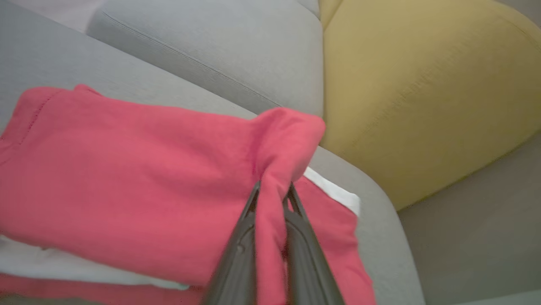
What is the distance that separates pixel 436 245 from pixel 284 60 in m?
0.609

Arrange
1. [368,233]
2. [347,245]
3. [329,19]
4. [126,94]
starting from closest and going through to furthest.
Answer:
[347,245] → [126,94] → [368,233] → [329,19]

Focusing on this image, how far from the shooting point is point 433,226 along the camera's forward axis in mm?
516

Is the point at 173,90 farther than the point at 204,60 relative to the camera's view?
No

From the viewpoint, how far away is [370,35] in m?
0.590

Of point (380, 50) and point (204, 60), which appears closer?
point (204, 60)

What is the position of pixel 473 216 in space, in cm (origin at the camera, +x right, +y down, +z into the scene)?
(45.4, 10.6, 45.2)

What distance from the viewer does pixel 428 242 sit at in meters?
0.516

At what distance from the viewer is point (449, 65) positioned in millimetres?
335

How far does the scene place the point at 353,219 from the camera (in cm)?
22.7

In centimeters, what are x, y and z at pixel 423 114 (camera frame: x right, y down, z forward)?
(28.4, -10.3, 38.2)

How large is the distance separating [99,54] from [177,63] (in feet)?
0.509

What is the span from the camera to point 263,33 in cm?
60.3

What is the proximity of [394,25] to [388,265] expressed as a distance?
0.544 m

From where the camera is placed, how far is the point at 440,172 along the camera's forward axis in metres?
0.462

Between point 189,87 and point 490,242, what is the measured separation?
2.127ft

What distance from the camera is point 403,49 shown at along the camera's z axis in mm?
415

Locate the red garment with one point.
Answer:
(126, 169)
